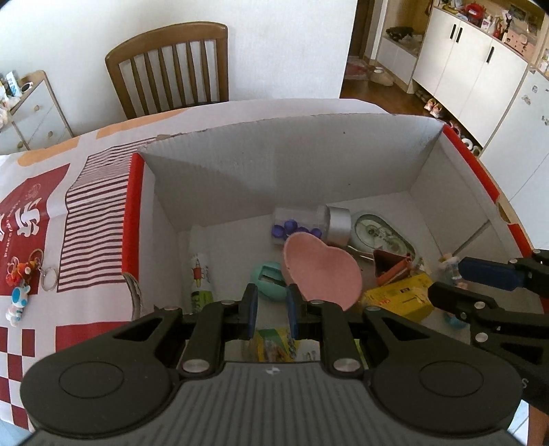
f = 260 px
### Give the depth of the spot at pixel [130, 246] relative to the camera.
12.1cm

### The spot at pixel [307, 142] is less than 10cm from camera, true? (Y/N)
N

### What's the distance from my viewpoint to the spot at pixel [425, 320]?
19.6cm

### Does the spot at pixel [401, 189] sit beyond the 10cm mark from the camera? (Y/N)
Y

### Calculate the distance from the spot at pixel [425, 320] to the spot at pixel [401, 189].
15.3cm

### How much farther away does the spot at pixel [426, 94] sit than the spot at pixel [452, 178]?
159.5cm

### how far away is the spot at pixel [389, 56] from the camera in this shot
197.3cm

